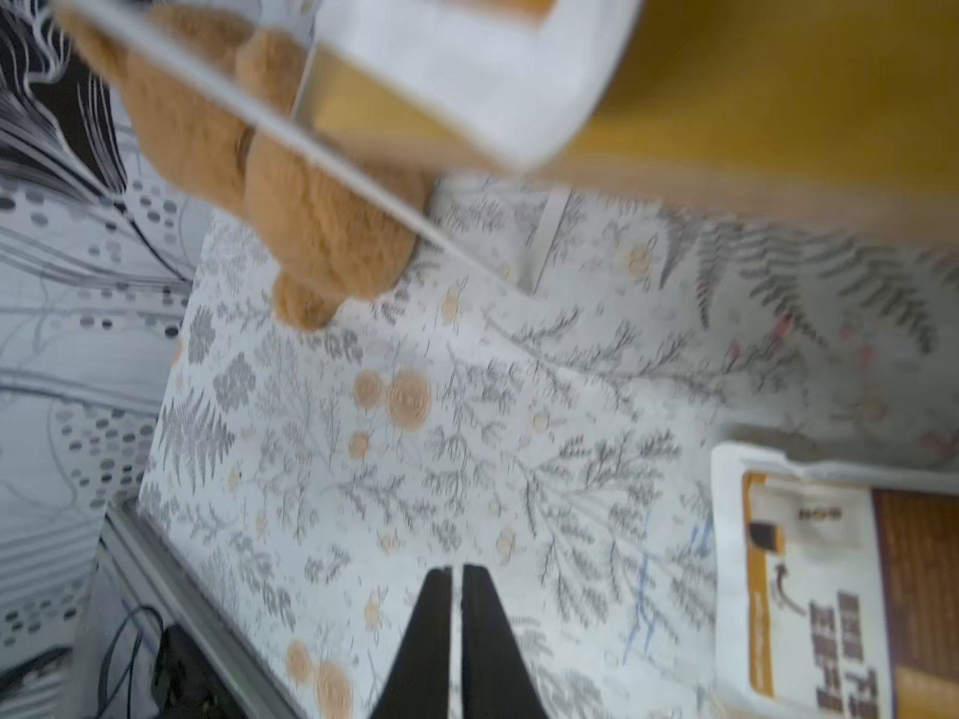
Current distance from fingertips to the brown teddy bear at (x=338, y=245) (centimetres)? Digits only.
18.7
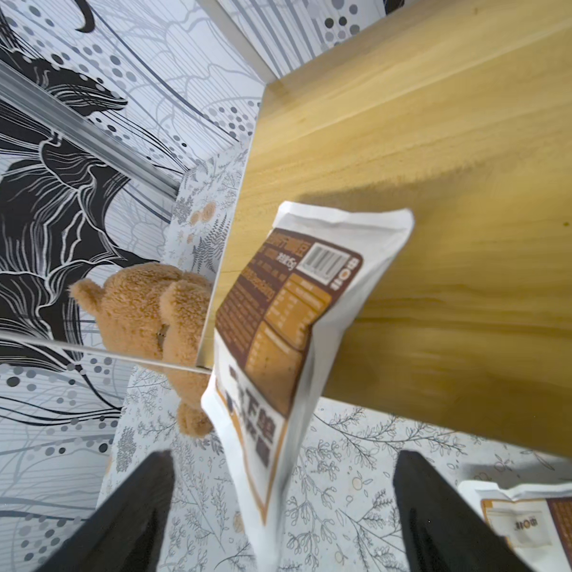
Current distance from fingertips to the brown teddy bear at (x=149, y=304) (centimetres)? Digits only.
32.0
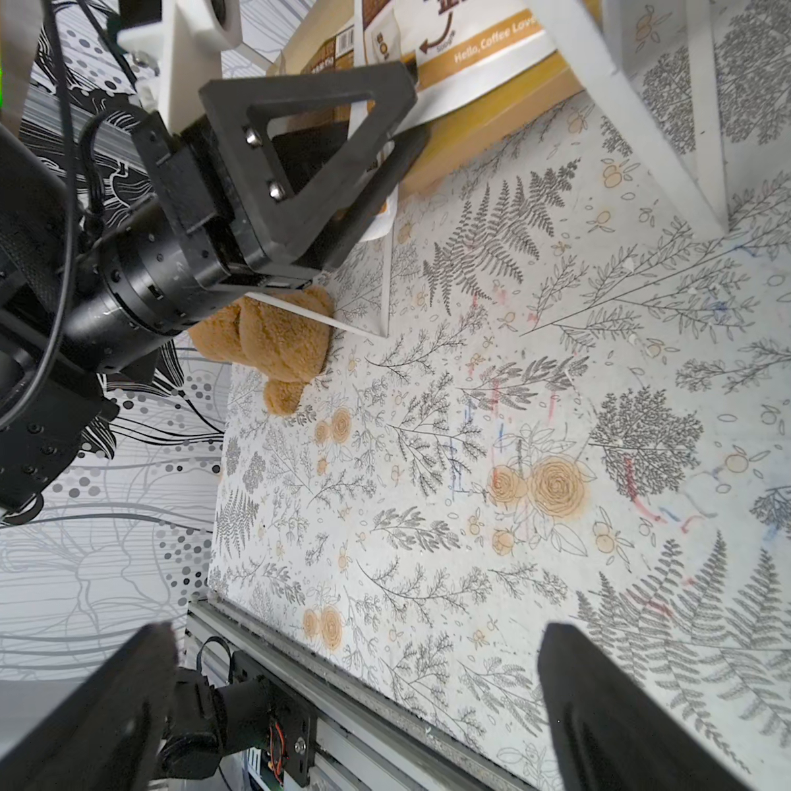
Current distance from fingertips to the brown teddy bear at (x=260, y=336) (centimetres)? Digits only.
44.0
